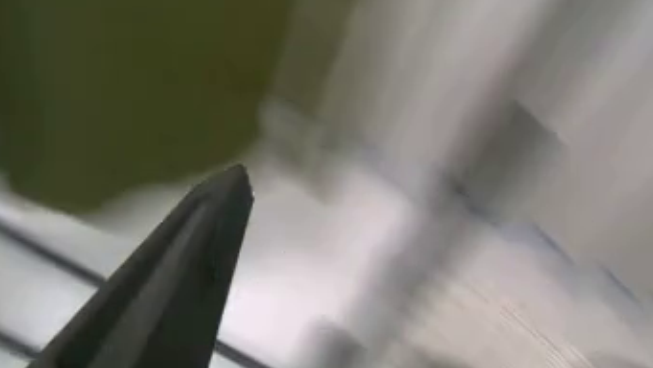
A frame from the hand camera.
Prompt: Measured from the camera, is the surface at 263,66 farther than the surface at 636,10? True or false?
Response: false

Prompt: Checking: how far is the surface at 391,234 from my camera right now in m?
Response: around 1.30 m

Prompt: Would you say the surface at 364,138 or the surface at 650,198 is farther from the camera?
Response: the surface at 364,138

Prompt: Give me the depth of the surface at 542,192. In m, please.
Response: around 1.31 m

